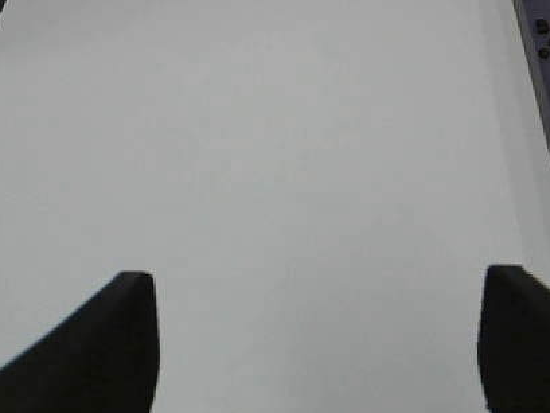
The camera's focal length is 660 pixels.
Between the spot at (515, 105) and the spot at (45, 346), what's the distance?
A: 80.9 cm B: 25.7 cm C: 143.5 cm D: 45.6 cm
D
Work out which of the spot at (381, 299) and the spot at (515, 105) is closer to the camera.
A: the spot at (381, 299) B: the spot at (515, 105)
A
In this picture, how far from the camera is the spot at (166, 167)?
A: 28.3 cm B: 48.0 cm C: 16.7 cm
B
